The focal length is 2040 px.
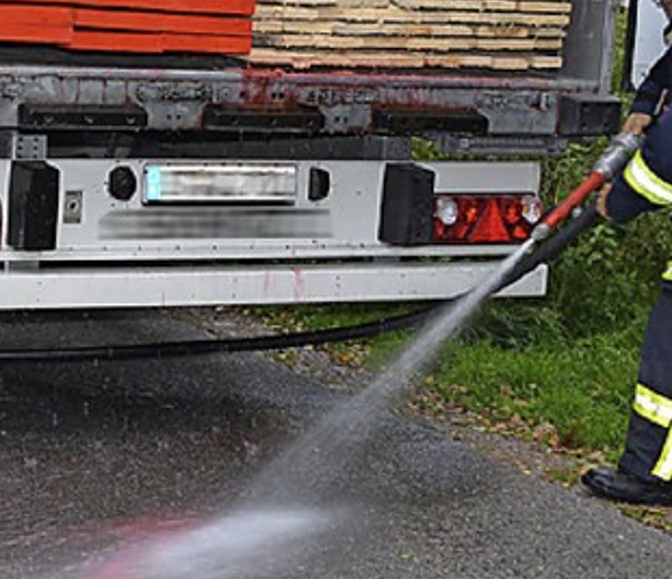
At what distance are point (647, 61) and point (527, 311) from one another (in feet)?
6.60

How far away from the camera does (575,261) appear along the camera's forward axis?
9305mm

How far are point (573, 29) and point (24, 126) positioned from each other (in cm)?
223

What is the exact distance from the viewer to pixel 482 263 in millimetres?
7434

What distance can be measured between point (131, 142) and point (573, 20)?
69.8 inches

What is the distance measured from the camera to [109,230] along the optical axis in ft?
22.0

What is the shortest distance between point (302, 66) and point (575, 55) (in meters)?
1.20

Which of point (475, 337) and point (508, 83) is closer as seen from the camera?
point (508, 83)

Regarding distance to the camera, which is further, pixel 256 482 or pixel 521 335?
pixel 521 335

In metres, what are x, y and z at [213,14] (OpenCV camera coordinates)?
(-0.41, -0.91, 6.76)

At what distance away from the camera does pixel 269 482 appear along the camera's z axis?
673 centimetres

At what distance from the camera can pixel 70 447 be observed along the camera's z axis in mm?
7029

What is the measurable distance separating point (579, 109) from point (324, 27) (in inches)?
40.3

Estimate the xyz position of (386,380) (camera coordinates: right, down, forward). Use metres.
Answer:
(0.21, 0.38, 8.56)

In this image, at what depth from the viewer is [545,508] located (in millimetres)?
6563

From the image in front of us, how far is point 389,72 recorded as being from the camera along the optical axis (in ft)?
23.0

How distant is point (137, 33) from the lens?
6638 millimetres

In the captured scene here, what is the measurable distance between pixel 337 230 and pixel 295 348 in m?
1.46

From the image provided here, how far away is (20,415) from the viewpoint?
7455 mm

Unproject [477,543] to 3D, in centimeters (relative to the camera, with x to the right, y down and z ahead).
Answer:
(42, 76, 610)

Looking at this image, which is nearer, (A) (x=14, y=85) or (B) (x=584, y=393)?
(A) (x=14, y=85)
